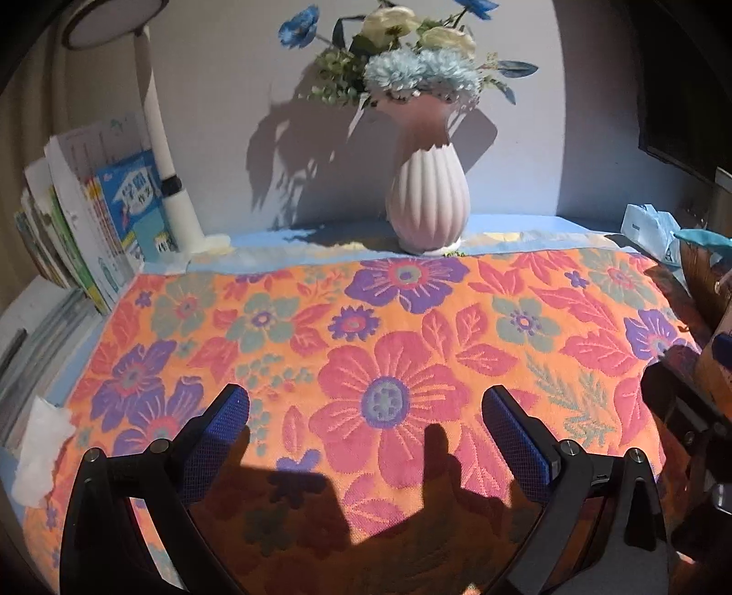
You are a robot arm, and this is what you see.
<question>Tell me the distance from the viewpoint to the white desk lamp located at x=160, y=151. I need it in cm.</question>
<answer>Depth: 29.1 centimeters.</answer>
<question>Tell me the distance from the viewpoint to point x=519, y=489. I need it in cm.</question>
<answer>Depth: 10.4 centimeters.</answer>
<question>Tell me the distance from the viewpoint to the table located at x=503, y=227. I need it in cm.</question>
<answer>Depth: 34.8 centimeters.</answer>
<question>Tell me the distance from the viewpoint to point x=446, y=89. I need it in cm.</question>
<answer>Depth: 18.1 centimeters.</answer>
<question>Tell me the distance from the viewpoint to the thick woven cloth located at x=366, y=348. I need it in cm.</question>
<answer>Depth: 20.0 centimeters.</answer>
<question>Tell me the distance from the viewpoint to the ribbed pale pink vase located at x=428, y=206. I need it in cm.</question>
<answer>Depth: 25.3 centimeters.</answer>
